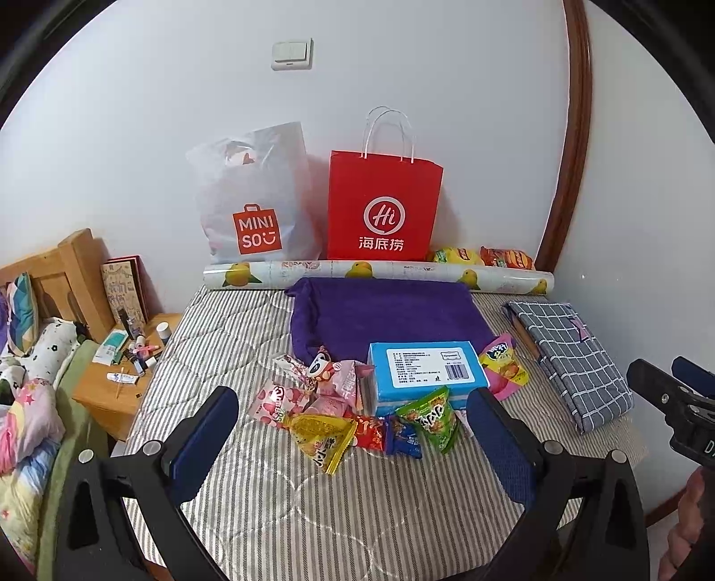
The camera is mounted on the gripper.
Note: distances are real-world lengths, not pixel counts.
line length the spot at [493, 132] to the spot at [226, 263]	0.72 m
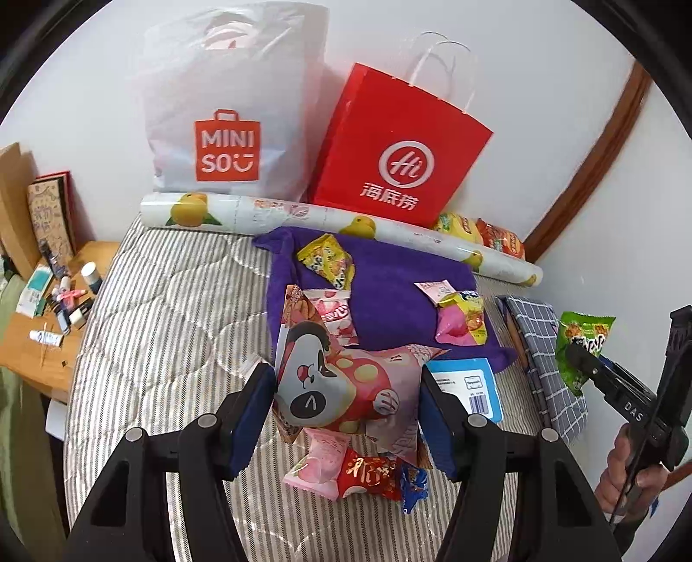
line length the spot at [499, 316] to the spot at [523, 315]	0.05 m
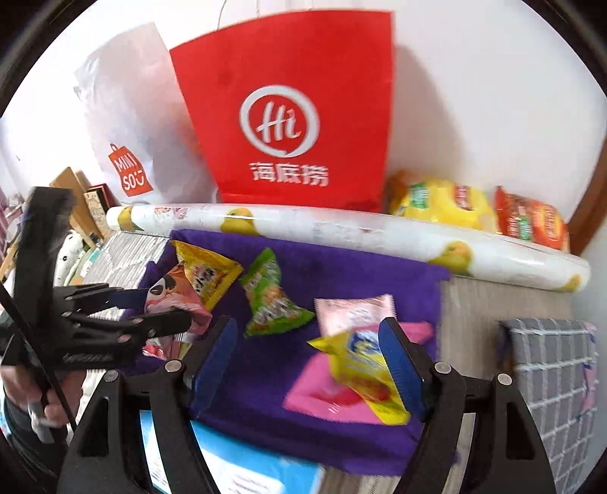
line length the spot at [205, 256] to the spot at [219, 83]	0.19 m
